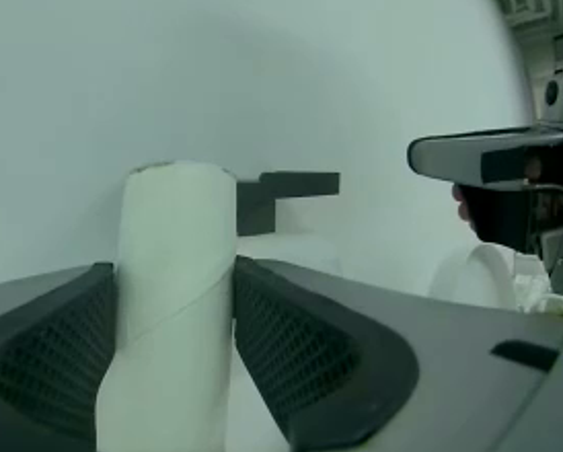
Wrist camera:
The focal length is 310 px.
Query: Which one is less deep in the scene, point column 206, row 114 or point column 179, row 329? Answer in a sentence.
Result: Point column 179, row 329 is in front.
Query: How far is point column 103, row 144 from me, looking through this camera in centimeters? Tell me briefly.
Result: Close to 22.9 cm.
Query: Figure out whether point column 163, row 352 or point column 432, row 224 is nearer the camera. Answer in a sentence.
Result: It looks like point column 163, row 352 is nearer.
Query: Taking depth into account, what's the distance between point column 179, row 329 and point column 255, row 99 in centimeters? Tell me briefly.
Result: 29.3 cm
